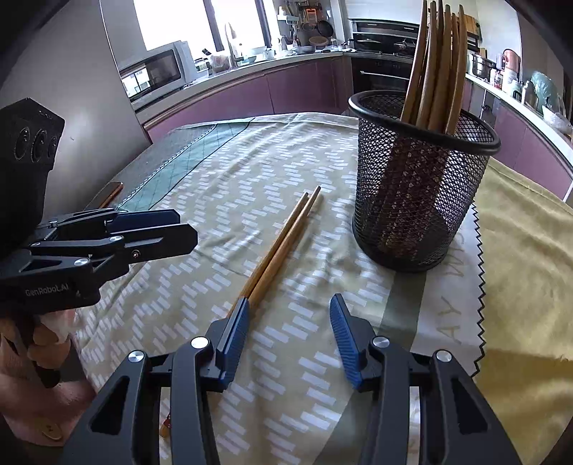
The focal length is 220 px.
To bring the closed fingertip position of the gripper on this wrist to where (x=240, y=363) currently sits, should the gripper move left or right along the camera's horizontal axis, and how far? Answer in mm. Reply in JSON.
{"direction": "left", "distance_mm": 29}

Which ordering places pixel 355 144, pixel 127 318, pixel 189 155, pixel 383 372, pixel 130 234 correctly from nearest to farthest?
pixel 383 372, pixel 130 234, pixel 127 318, pixel 355 144, pixel 189 155

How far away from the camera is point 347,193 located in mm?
191

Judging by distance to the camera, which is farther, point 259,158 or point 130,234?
point 259,158

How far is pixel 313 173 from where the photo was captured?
0.220 meters

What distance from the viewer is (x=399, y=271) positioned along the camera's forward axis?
0.444 feet

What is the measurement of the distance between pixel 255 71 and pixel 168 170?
92.4 cm

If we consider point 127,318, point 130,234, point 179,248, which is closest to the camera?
point 130,234

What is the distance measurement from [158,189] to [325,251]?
0.821 ft

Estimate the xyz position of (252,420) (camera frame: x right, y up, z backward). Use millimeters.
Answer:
(-20, -96, -93)

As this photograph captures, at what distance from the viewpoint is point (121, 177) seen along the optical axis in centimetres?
34.0

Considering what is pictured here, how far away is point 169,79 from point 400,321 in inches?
43.31

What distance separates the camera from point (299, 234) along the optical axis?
0.556 feet

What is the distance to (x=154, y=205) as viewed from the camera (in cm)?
23.7

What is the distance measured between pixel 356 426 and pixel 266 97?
1.284m

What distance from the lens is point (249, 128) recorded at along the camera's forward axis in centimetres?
33.4

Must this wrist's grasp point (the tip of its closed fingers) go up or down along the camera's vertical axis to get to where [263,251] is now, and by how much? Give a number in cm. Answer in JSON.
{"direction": "up", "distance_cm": 3.4}

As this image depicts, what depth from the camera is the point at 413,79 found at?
0.320 ft

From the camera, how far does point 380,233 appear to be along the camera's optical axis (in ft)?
0.424

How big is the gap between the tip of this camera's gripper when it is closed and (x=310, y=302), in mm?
14

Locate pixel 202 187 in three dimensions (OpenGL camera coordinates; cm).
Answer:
(-10.1, 7.1, -23.9)

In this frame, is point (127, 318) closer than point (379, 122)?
No

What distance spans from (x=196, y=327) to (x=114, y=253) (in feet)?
0.252

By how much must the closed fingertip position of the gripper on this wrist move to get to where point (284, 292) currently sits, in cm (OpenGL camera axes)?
(-0.3, 0.8, -1.3)

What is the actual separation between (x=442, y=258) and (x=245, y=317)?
13.8 cm

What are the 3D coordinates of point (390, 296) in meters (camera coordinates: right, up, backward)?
(0.065, -0.031, -0.126)

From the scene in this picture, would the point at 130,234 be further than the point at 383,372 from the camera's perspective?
Yes
